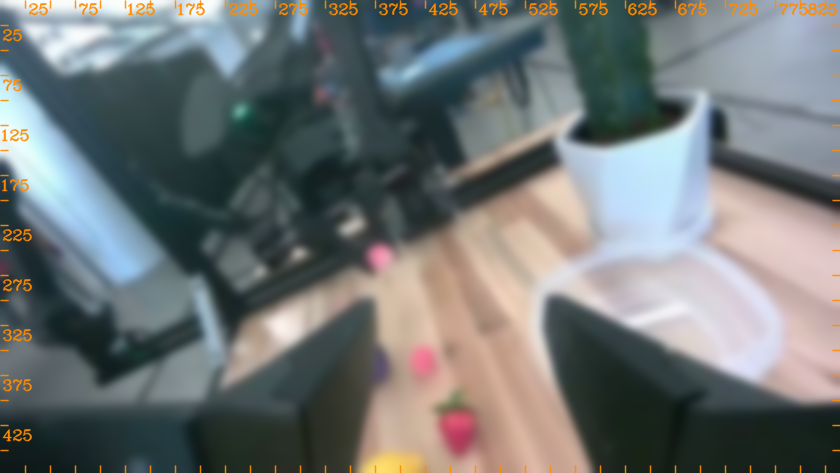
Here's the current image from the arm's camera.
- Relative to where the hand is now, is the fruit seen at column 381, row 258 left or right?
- left
